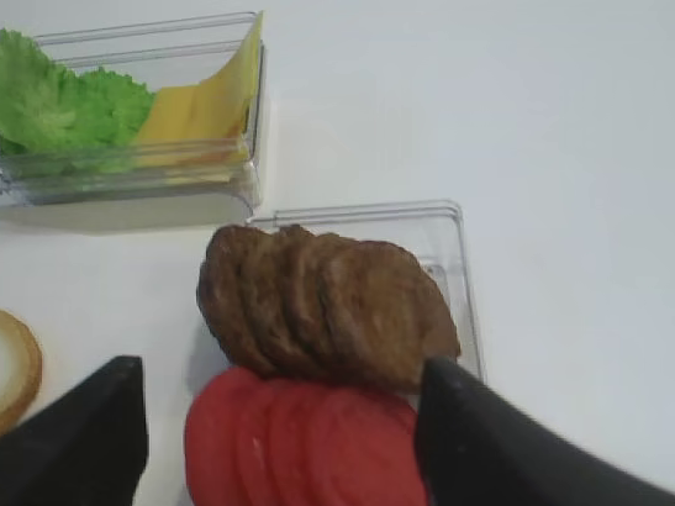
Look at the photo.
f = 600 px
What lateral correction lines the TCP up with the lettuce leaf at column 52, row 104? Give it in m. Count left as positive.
+0.173
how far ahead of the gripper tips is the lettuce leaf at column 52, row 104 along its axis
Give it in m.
0.374
